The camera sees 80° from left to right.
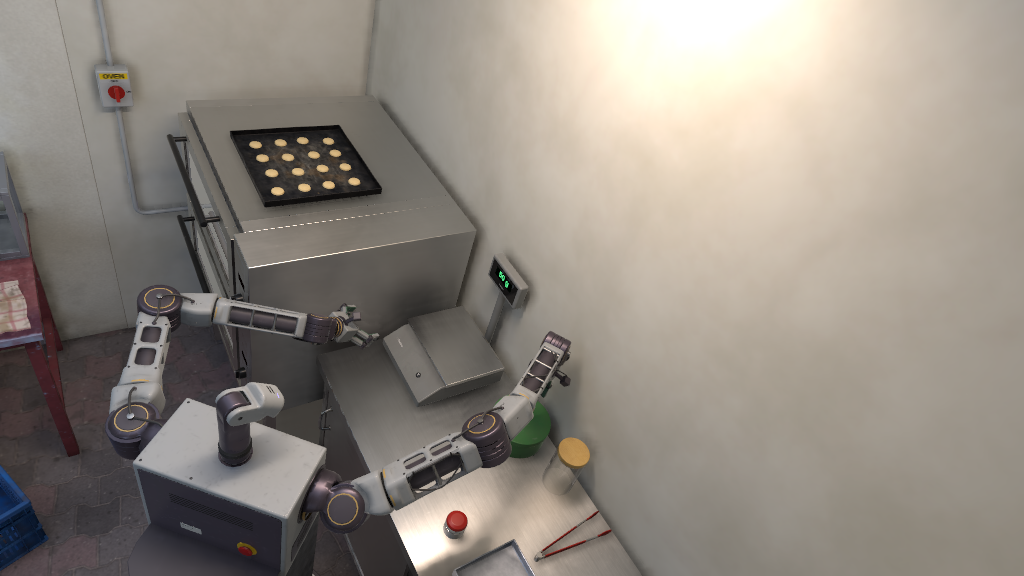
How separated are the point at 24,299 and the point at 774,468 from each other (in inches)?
93.96

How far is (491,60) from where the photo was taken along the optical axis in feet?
6.416

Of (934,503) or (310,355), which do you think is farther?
(310,355)

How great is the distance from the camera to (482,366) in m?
2.114

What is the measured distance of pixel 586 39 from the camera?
1.590 metres

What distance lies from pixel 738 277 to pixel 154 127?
90.17 inches

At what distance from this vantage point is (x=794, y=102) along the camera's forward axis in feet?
3.829

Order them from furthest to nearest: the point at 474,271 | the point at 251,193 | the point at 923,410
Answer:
the point at 474,271, the point at 251,193, the point at 923,410

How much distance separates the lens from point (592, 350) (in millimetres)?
1818

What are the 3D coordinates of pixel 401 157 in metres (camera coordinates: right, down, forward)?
(-0.428, -0.506, 2.387)

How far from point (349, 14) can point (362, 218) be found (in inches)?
40.62

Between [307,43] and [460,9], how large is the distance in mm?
832

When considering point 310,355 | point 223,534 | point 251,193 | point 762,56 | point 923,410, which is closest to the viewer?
point 923,410

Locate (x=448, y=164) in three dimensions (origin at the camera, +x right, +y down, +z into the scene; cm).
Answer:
(-23.9, -46.4, 231.5)

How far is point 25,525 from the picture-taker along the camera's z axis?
216.6 cm

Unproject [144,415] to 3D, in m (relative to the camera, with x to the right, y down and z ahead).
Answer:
(-0.822, 0.285, 1.378)

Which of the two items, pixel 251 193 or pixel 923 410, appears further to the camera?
pixel 251 193

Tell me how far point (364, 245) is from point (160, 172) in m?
1.231

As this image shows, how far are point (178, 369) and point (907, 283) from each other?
2979 millimetres

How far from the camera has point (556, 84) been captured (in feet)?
5.644

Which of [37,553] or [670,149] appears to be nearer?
[670,149]

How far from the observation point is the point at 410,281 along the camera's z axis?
85.74 inches

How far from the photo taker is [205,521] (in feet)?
4.431
